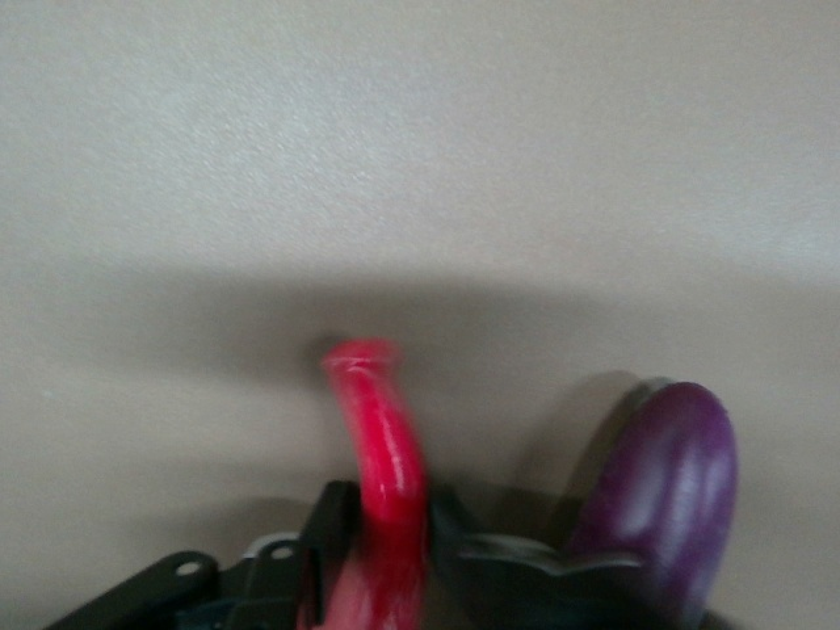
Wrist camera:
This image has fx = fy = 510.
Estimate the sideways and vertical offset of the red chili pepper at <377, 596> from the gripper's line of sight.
Left by 0.2 centimeters / down by 0.9 centimeters.
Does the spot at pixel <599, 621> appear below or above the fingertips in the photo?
Below.
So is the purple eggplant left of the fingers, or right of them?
Right.
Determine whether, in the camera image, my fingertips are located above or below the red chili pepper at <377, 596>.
Above.
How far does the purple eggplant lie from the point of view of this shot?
13.2 centimeters.
